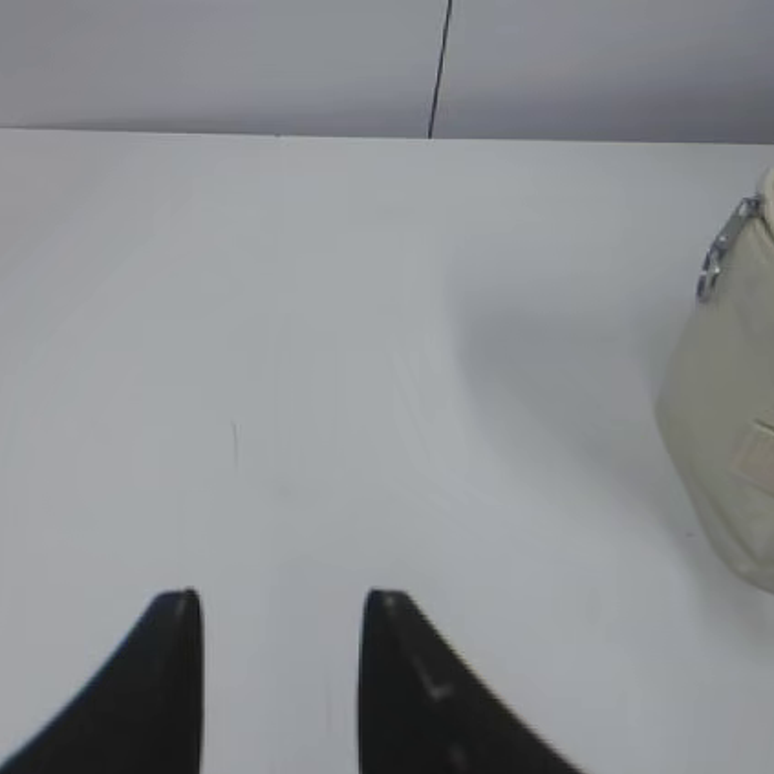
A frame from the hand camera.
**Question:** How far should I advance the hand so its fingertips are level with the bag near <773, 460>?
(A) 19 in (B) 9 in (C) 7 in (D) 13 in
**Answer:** (B) 9 in

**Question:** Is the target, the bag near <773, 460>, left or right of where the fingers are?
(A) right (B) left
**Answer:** (A) right

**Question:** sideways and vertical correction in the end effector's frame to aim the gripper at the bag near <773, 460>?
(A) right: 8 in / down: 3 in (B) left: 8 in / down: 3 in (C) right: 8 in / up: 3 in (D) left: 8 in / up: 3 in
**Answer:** (A) right: 8 in / down: 3 in

